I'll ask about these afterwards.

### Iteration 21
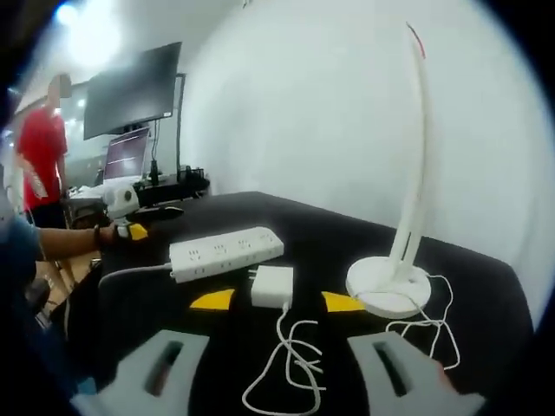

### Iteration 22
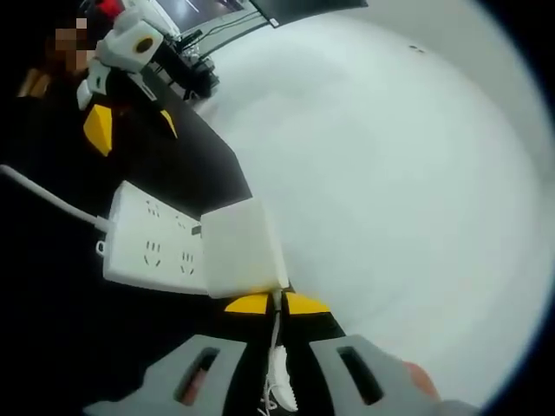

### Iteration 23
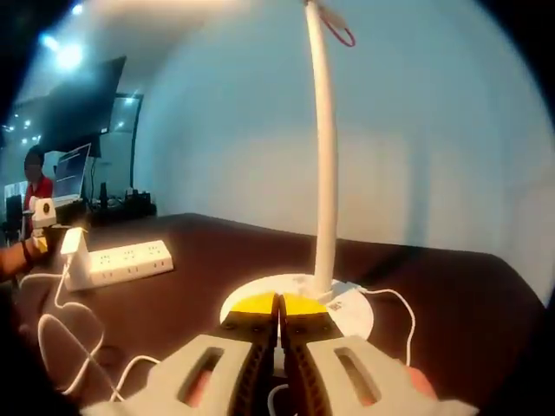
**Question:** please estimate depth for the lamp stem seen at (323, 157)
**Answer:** roughly 6.0 inches

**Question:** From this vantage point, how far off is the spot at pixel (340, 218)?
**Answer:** roughly 17.5 inches

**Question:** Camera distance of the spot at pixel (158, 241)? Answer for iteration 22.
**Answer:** roughly 5.7 inches

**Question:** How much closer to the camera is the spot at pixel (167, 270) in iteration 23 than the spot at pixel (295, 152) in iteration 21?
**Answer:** 20.2 inches

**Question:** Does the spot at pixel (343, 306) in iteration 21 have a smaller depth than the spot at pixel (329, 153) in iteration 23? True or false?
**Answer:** true

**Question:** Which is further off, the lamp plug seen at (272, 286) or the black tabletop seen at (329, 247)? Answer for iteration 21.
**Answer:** the black tabletop

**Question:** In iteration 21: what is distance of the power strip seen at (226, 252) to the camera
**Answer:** roughly 11.4 inches

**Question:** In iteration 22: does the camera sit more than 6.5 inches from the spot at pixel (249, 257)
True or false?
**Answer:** false

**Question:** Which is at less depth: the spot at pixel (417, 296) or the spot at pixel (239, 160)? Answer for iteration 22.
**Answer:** the spot at pixel (417, 296)

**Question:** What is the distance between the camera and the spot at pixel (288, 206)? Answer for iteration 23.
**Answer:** roughly 20.8 inches

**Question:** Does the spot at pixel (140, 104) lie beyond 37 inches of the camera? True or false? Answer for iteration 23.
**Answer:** true

